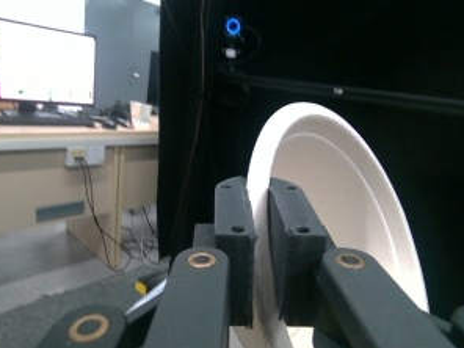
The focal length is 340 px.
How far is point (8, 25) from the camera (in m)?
1.474
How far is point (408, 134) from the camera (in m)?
1.039
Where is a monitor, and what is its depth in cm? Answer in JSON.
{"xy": [21, 63], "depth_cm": 155.0}
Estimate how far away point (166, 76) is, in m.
1.369
